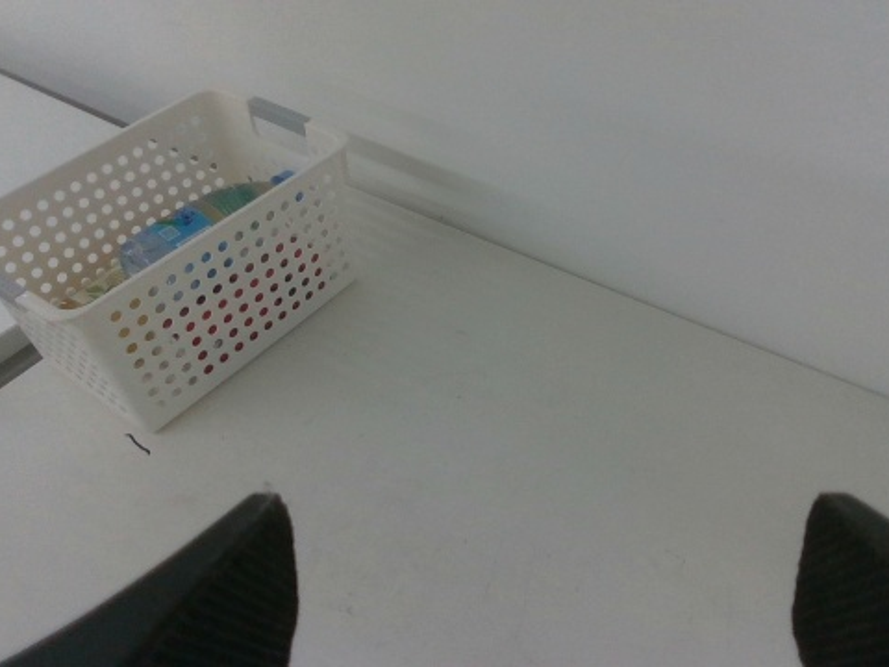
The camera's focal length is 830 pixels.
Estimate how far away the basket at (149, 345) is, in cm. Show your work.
Real size ≈ 27.4 cm
Edge pixels: (34, 342), (321, 128)
Size in the image = √((321 - 34)² + (342 - 128)²) = 358 px
Depth = focal length × real size / size in the image = 830 × 27.4 / 358 = 63.5 cm
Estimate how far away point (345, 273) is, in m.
0.765
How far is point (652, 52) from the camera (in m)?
0.580
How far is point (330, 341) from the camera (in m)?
0.721
